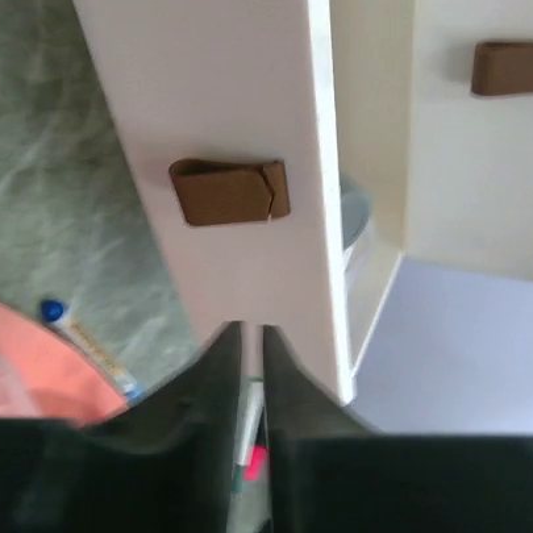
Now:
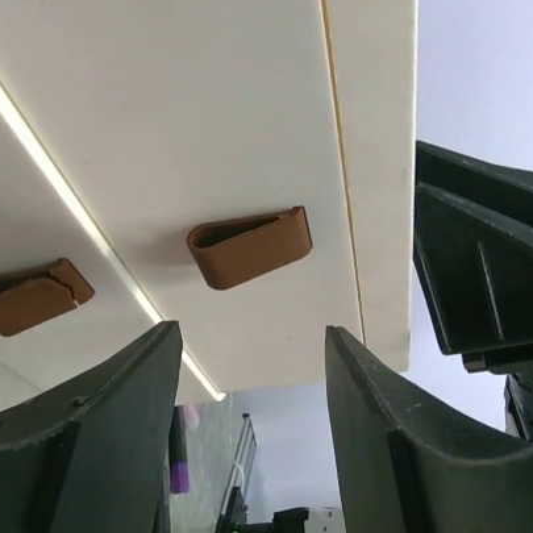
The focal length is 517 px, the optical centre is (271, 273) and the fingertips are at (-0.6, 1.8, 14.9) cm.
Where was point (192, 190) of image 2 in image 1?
[499, 4]
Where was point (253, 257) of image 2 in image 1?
[519, 73]
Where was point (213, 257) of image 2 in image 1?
[493, 60]
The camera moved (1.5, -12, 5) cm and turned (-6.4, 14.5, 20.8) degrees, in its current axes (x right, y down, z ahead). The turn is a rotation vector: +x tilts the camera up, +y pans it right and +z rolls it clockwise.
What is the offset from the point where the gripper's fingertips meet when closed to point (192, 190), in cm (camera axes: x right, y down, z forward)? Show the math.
Same point in image 1: (499, 4)
Lens distortion: small
Corrected for the turn = (499, 4) rotated by (6.4, -14.5, -20.8) degrees = (249, -99)
Parallax in y = -99 - 190 = -289 px
Pixels from centre = -99 - 273 = -372 px
Depth = (focal length * move down - pixels from centre * move ahead) / parallax = (517 * (-12) - (-372) * 5) / (-289) = (-6204 - (-1860)) / (-289) = -4344 / (-289) = 15.0 cm
Right of the camera = (x - centre x) * depth / focal length = (192 - 271) * 15.0 / 517 = -2.3 cm
Down from the camera = (y - centre y) * depth / focal length = (190 - 273) * 15.0 / 517 = -2.4 cm
Offset = (right, down, depth) - fingertips = (-2.3, -2.4, 15.0) - (-0.6, 1.8, 14.9) = (-1.7, -4.2, 0.1) cm
If I closed now, would that point be between the fingertips? no
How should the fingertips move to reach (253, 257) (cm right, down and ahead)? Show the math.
Same point in image 1: (519, 73)
Lens distortion: small
Corrected for the turn = (519, 73) rotated by (6.4, -14.5, -20.8) degrees = (291, -32)
Parallax in y = -32 - 257 = -289 px
Pixels from centre = -32 - 273 = -305 px
Depth = (focal length * move down - pixels from centre * move ahead) / parallax = (517 * (-12) - (-305) * 5) / (-289) = (-6204 - (-1525)) / (-289) = -4679 / (-289) = 16.2 cm
Right of the camera = (x - centre x) * depth / focal length = (253 - 271) * 16.2 / 517 = -0.6 cm
Down from the camera = (y - centre y) * depth / focal length = (257 - 273) * 16.2 / 517 = -0.5 cm
Offset = (right, down, depth) - fingertips = (-0.6, -0.5, 16.2) - (-0.6, 1.8, 14.9) = (0.0, -2.3, 1.3) cm
If I closed now, would that point be between the fingertips? no
